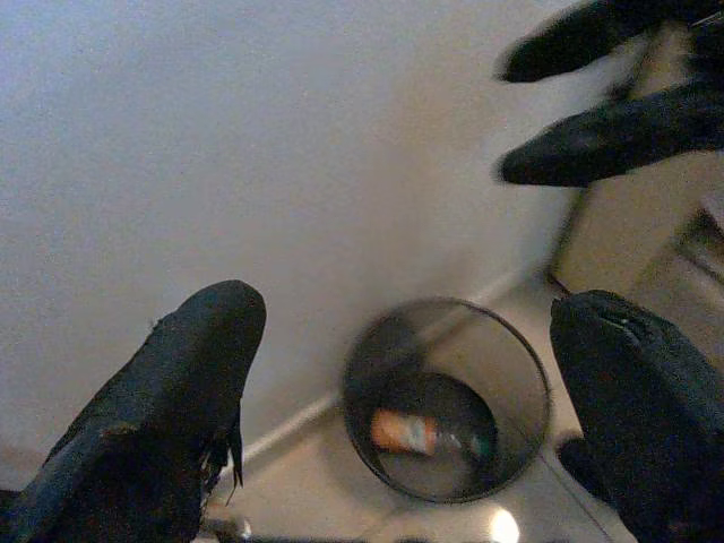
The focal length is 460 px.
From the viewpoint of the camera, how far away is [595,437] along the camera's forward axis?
83 millimetres

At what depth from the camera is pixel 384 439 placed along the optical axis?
69.6 centimetres

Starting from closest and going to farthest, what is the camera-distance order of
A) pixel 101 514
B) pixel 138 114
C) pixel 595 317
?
1. pixel 101 514
2. pixel 595 317
3. pixel 138 114

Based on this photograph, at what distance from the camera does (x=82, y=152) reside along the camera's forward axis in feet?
0.88

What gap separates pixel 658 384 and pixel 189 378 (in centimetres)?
6.9

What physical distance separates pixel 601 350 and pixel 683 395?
0.02 m

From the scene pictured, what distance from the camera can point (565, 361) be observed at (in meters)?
0.10

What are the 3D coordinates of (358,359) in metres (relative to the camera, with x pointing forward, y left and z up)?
(0.654, 0.010, -0.122)

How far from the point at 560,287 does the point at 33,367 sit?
813 mm

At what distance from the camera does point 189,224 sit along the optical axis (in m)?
0.35

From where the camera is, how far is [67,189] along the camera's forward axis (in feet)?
0.92

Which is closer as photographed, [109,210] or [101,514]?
[101,514]

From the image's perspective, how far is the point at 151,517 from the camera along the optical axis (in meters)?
0.06

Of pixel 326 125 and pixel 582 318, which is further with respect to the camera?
pixel 326 125

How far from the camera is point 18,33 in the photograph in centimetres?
21.4

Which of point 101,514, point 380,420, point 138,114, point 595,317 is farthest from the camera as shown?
point 380,420

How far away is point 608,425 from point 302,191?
1.116ft

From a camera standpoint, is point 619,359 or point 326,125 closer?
point 619,359

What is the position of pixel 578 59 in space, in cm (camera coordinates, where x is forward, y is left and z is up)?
(20.9, -9.7, 9.7)

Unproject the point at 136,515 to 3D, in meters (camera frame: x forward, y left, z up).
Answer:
(0.061, 0.030, -0.032)

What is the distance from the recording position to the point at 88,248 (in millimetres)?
315

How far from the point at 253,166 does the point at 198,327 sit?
0.942 ft

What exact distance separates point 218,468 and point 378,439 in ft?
2.15
